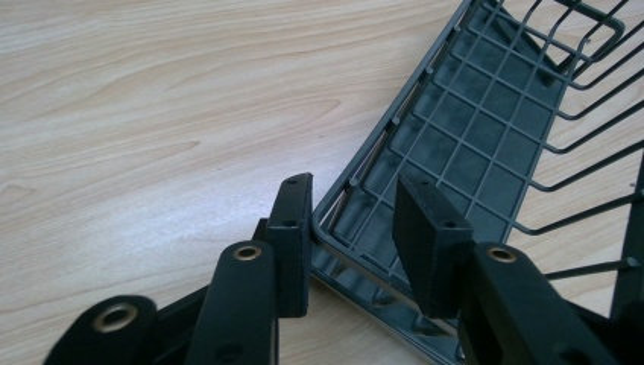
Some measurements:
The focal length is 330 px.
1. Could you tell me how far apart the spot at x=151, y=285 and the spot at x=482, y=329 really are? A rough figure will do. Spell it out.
sixteen centimetres
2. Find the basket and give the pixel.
x=486, y=145
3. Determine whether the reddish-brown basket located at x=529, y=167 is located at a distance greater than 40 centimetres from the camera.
not in view
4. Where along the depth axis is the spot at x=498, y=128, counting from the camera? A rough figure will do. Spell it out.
twenty-two centimetres
